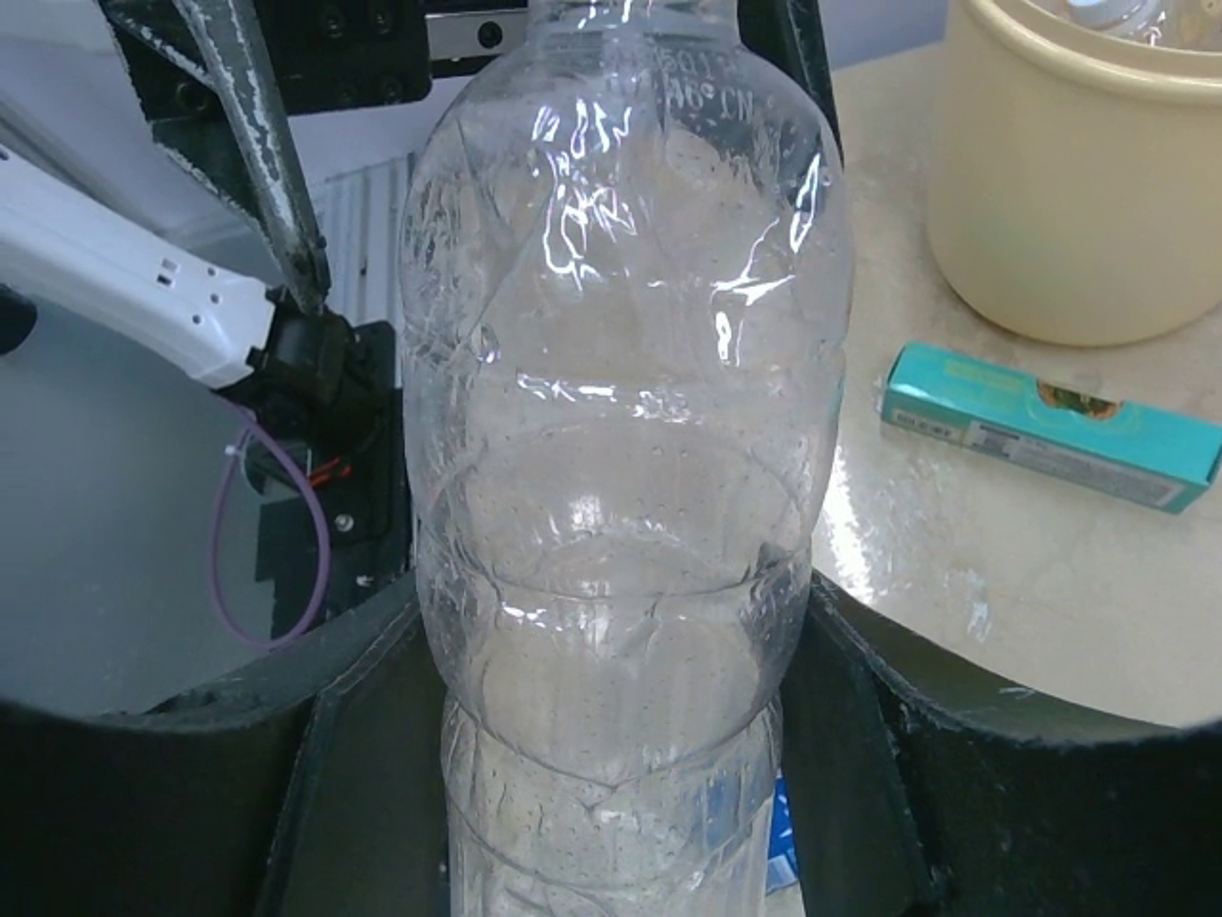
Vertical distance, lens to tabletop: 50.0 cm.
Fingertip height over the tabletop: 35.9 cm.
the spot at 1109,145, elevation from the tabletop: 19.7 cm.
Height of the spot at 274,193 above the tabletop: 42.9 cm.
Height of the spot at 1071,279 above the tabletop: 8.9 cm.
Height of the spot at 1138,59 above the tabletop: 24.3 cm.
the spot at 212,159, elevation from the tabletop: 41.2 cm.
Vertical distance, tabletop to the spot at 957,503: 0.0 cm.
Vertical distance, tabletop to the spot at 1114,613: 0.0 cm.
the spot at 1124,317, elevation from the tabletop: 5.2 cm.
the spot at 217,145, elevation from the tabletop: 41.2 cm.
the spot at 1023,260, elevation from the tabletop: 9.3 cm.
